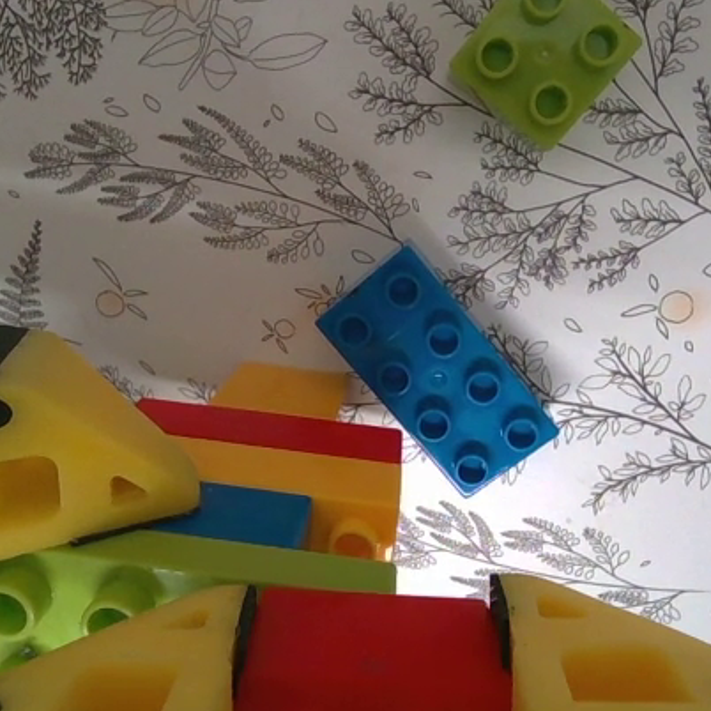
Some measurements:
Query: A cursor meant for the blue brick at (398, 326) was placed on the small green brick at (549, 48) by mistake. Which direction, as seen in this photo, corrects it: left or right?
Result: left
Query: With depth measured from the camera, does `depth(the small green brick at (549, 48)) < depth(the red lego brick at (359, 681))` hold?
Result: no
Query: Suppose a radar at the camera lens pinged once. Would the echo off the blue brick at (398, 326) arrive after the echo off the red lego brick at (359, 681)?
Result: yes
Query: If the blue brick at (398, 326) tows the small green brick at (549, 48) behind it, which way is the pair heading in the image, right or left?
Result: left
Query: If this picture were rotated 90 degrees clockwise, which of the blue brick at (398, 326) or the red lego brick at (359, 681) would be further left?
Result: the red lego brick
